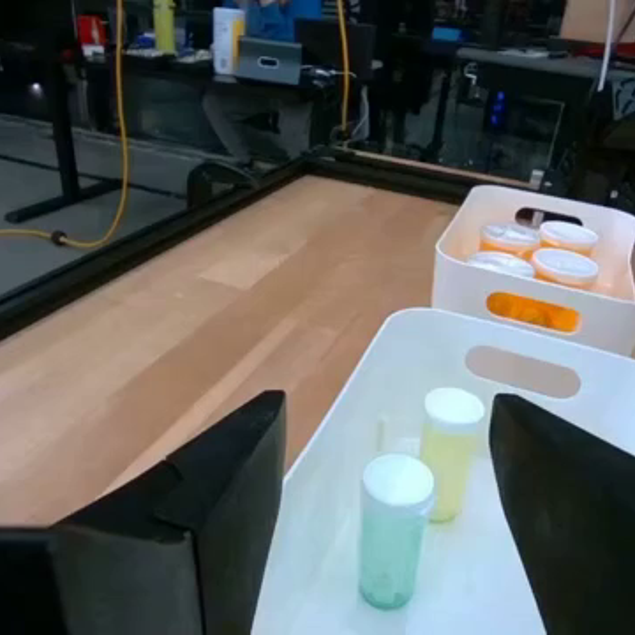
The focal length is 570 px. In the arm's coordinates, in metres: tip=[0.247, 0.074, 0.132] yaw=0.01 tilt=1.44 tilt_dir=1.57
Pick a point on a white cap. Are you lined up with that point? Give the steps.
White cap: at (454, 406)
Spot straight below the gripper: below the image
Gap right in the image ≈ 0.049 m
Gap up in the image ≈ 0.121 m
Image right, in the arm's axes = (cos(yaw), sin(yaw)) = (cos(0.01), sin(0.01)) = (1.000, 0.010)
Image up, in the arm's axes = (-sin(yaw), cos(yaw)) = (-0.010, 1.000)
Move = gap right × image right + gap up × image up = 0.049 × (1.000, 0.010) + 0.121 × (-0.010, 1.000) = (0.048, 0.121) m
Target = tip + move = (0.247, 0.074) + (0.048, 0.121) = (0.295, 0.195) m
Distance to move = √(0.048² + 0.121²) = 0.130 m
Lined up (within 0.02 m)? 0.130 ≥ 0.02, so no
